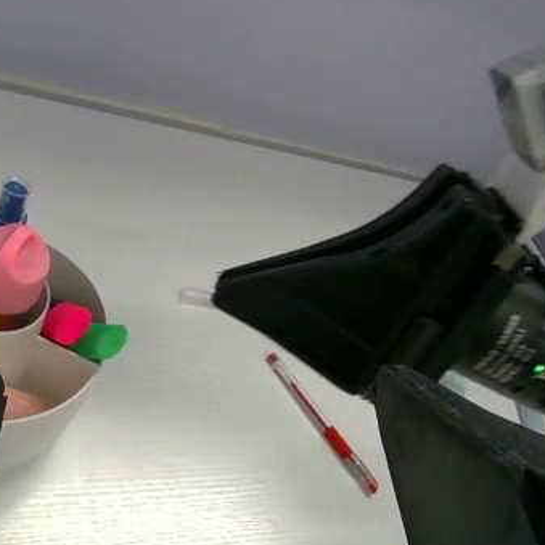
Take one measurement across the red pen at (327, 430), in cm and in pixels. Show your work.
Actual size: about 14.7 cm
Edges: (269, 356), (375, 491)
Size in the image = sqrt((375 - 269)^2 + (491 - 356)^2) = 172 px
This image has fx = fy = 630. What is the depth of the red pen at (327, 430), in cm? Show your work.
Depth = focal length * actual size / size in the image = 630 * 14.7 / 172 = 53.8 cm
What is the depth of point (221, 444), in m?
0.50
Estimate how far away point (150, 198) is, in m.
0.65
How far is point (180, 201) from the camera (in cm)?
66.1
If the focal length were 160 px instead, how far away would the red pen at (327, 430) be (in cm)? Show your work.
Depth = focal length * actual size / size in the image = 160 * 14.7 / 172 = 13.7 cm
